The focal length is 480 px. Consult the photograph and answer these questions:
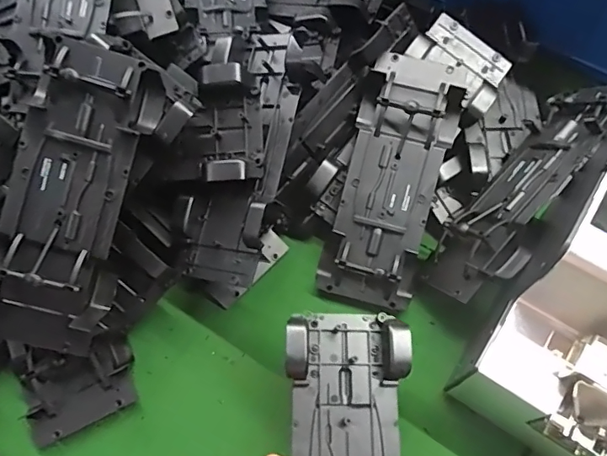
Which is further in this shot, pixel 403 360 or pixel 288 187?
pixel 288 187

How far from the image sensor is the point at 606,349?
254mm

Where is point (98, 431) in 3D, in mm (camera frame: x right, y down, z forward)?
(-145, 145, 333)

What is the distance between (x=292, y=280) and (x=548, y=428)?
214mm

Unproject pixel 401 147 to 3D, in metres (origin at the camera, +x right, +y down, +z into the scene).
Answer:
(0.077, -0.061, 0.374)

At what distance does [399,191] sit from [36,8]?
0.977 feet

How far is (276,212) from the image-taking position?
0.401 meters

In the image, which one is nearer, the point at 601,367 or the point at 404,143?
the point at 601,367

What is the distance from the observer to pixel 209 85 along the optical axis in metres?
0.344

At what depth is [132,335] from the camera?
0.368 meters

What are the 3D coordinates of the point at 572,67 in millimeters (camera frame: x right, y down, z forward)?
(253, -149, 449)

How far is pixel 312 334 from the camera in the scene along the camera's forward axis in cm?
31.1

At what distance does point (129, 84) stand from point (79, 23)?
0.089 metres

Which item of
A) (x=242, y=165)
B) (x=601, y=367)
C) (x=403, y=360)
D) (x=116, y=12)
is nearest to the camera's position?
(x=601, y=367)

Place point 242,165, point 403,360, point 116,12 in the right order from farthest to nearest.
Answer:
point 116,12, point 242,165, point 403,360

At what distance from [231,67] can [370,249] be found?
16.6cm

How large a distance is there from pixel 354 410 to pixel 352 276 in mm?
110

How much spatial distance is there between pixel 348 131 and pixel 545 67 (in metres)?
0.199

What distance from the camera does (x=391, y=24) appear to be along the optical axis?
1.281 ft

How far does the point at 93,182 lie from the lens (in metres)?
0.316

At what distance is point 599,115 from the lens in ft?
1.091

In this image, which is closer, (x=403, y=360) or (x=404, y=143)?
(x=403, y=360)

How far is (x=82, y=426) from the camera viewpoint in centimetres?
32.8
